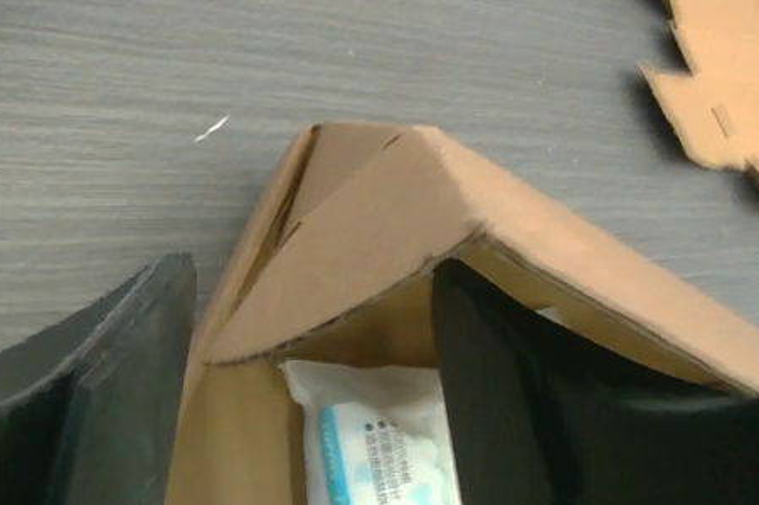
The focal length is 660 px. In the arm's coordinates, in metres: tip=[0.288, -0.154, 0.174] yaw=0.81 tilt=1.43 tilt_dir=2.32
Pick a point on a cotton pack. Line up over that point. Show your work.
Cotton pack: pixel (382, 495)
Going straight down, the gripper lands at: (164, 417)
Offset right in the picture ≈ 0.079 m
Offset up in the picture ≈ -0.031 m
Picture right, in the arm's axes = (cos(yaw), sin(yaw)) = (cos(0.81), sin(0.81)) = (0.689, 0.724)
Picture up, in the arm's axes = (-sin(yaw), cos(yaw)) = (-0.724, 0.689)
Move = offset right * picture right + offset up * picture up = 0.079 * (0.689, 0.724) + (-0.031) * (-0.724, 0.689) = (0.077, 0.036) m
New position = tip + move = (0.288, -0.154) + (0.077, 0.036) = (0.365, -0.118) m
Length of the move = sqrt(0.077^2 + 0.036^2) = 0.085 m
Lined up already (within 0.02 m)? 0.085 >= 0.02, so no
